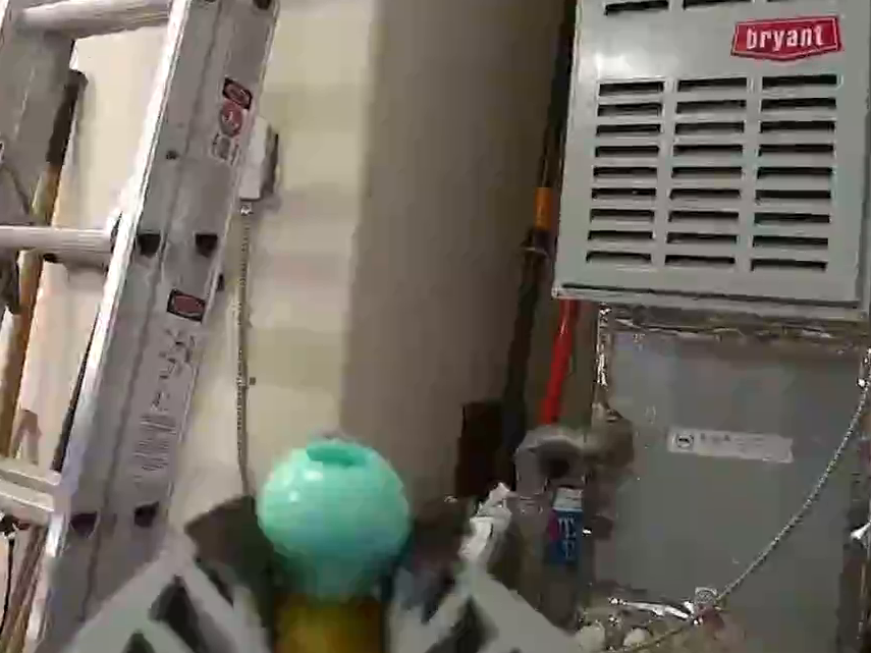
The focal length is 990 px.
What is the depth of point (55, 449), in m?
1.64
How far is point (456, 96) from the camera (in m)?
1.53
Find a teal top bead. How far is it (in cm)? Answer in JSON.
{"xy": [334, 508], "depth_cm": 9.7}
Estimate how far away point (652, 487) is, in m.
1.27
